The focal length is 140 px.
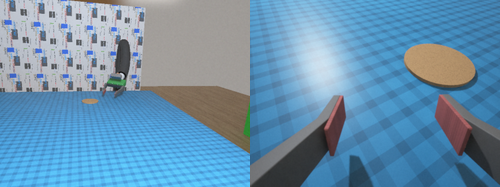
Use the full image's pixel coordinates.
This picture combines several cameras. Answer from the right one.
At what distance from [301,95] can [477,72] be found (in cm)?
20.8

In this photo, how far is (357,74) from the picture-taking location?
0.169 m

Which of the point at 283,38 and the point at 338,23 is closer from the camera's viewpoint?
the point at 283,38

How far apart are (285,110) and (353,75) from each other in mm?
77

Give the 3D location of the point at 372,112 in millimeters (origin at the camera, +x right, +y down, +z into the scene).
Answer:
(-2, 18, 135)

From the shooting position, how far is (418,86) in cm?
15.9

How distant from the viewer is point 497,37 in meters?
0.243

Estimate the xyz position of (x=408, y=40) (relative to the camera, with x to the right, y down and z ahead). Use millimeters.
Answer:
(53, -84, 227)

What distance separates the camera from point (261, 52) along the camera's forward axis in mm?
194

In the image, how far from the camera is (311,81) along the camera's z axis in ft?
0.524

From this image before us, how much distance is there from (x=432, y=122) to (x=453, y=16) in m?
0.280

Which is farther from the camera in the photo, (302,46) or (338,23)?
(338,23)

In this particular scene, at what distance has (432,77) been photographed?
0.164 meters

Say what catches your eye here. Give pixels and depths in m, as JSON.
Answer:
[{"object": "coaster", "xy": [439, 65], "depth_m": 0.179}]

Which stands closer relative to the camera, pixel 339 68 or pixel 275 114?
pixel 275 114

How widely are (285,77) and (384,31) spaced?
0.169 meters

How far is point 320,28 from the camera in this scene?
0.245 metres

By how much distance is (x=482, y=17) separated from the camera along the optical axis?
0.303 m
